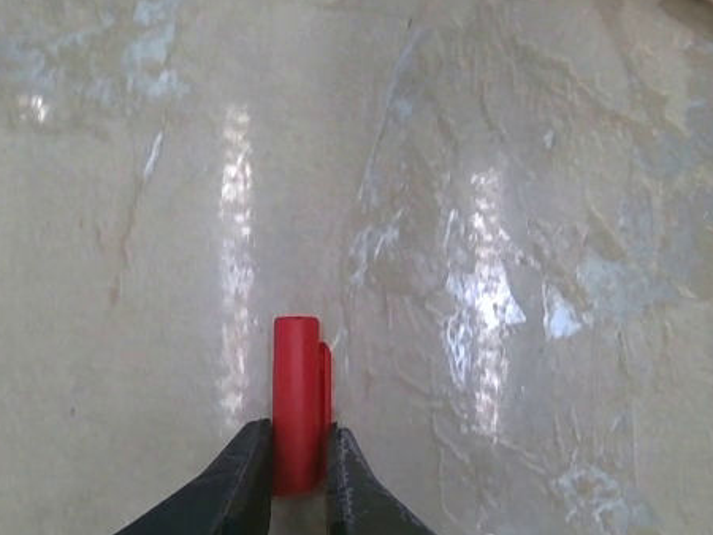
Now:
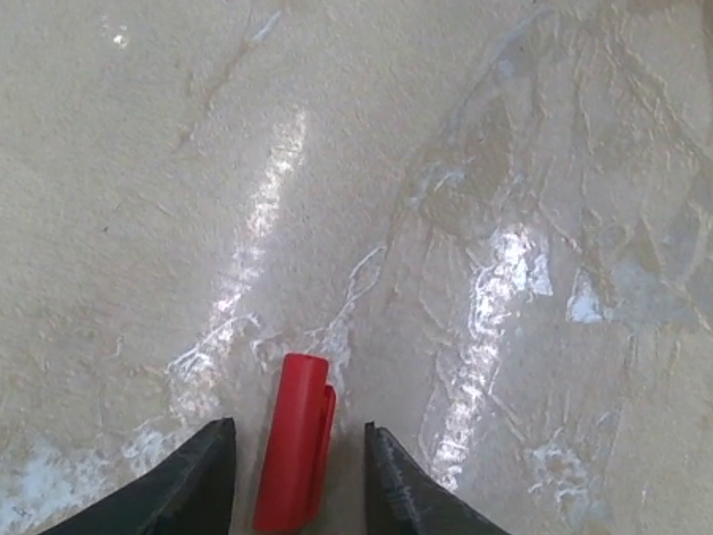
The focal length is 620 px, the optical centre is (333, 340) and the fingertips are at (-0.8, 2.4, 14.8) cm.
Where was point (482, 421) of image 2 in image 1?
[498, 468]
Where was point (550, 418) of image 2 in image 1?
[564, 442]
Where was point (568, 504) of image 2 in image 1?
[608, 519]
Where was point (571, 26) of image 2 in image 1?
[455, 37]
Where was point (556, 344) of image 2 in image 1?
[546, 367]
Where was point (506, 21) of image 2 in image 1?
[388, 57]
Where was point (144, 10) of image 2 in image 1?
[30, 180]
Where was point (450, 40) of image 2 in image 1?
[338, 98]
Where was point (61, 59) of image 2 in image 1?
out of view
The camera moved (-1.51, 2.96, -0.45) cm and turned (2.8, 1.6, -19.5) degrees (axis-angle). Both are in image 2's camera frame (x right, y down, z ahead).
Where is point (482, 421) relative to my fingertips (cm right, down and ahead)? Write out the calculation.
Same point in image 1: (498, 468)
Lens distortion: small
With the camera's turn undone = (498, 468) rotated by (-2.8, -1.6, 19.5) degrees = (424, 544)
Parallax in y = 544 − 421 = 123 px
Pixels from centre = 544 − 340 = 204 px
Depth = (focal length × move down − pixels from centre × move ahead) / parallax = (620 × 2.96 − 204 × (-0.45)) / 123 = (1835.2 − (-91.8)) / 123 = 1927 / 123 = 15.7 cm
Right of the camera = (x − centre x) × depth / focal length = (482 − 333) × 15.7 / 620 = 3.8 cm
Down from the camera = (y − centre y) × depth / focal length = (421 − 340) × 15.7 / 620 = 2.1 cm
Offset = (right, down, depth) − fingertips = (3.8, 2.1, 15.7) − (-0.8, 2.4, 14.8) = (4.6, -0.3, 0.9) cm
If I closed now, would that point be between the fingertips? maybe
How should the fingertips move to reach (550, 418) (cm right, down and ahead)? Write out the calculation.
Same point in image 1: (564, 442)
Lens distortion: small
With the camera's turn undone = (564, 442) rotated by (-2.8, -1.6, 19.5) degrees = (495, 541)
Parallax in y = 541 − 418 = 123 px
Pixels from centre = 541 − 340 = 201 px
Depth = (focal length × move down − pixels from centre × move ahead) / parallax = (620 × 2.96 − 201 × (-0.45)) / 123 = (1835.2 − (-90.45)) / 123 = 1925.65 / 123 = 15.7 cm
Right of the camera = (x − centre x) × depth / focal length = (550 − 333) × 15.7 / 620 = 5.5 cm
Down from the camera = (y − centre y) × depth / focal length = (418 − 340) × 15.7 / 620 = 2.0 cm
Offset = (right, down, depth) − fingertips = (5.5, 2.0, 15.7) − (-0.8, 2.4, 14.8) = (6.3, -0.4, 0.9) cm
If I closed now, would that point be between the fingertips? no
